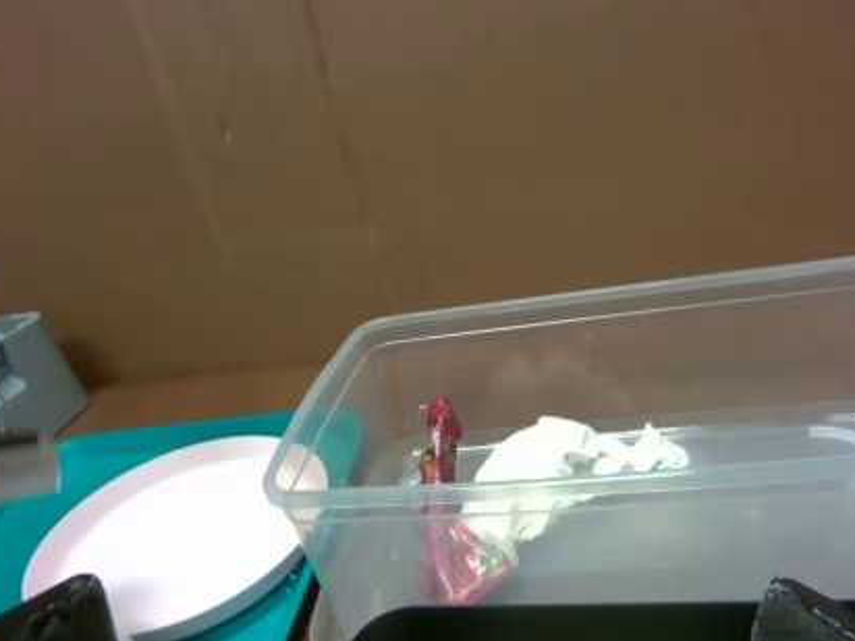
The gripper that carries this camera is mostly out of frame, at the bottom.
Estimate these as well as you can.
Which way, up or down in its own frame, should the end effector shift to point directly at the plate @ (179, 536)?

down

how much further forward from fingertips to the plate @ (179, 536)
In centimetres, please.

27.3 cm

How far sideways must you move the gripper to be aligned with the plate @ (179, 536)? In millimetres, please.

162 mm to the left

